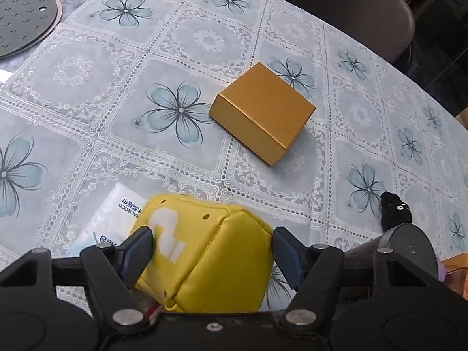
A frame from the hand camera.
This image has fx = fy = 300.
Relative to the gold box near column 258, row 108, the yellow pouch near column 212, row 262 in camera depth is closer.
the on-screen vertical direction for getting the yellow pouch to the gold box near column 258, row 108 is up
